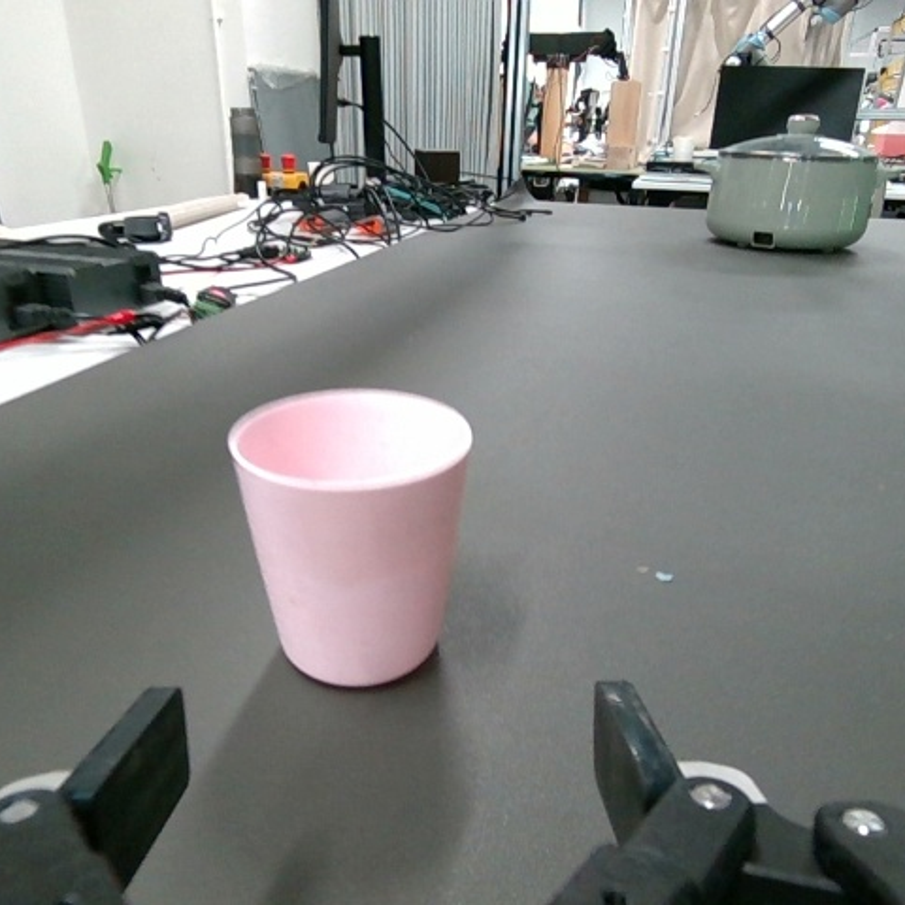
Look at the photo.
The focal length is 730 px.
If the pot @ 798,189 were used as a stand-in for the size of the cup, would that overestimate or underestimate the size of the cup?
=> overestimate
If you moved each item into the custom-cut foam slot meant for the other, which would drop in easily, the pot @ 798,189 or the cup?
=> the cup
